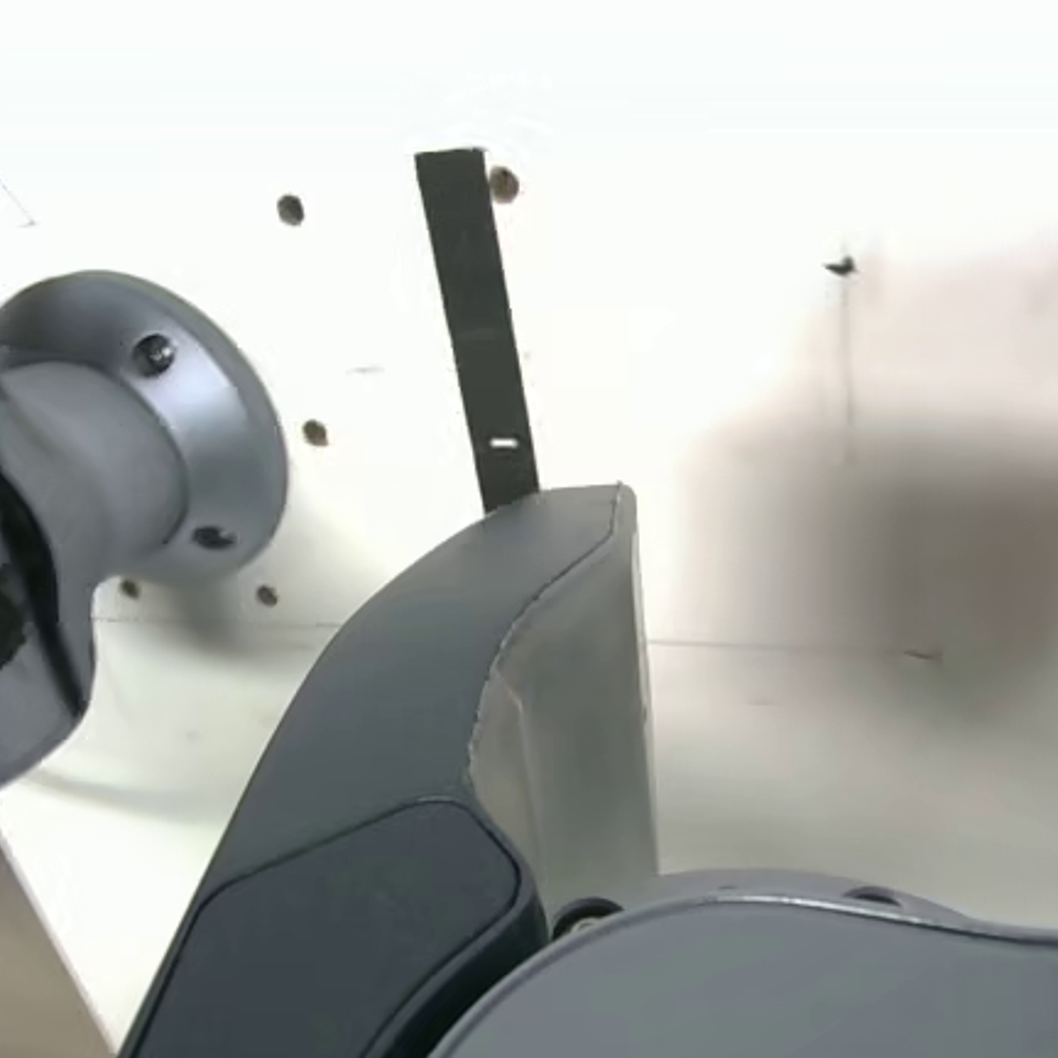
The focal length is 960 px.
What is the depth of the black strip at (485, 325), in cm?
28.5
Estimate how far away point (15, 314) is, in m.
0.283
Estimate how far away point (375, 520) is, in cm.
31.2
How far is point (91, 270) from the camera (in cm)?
29.1
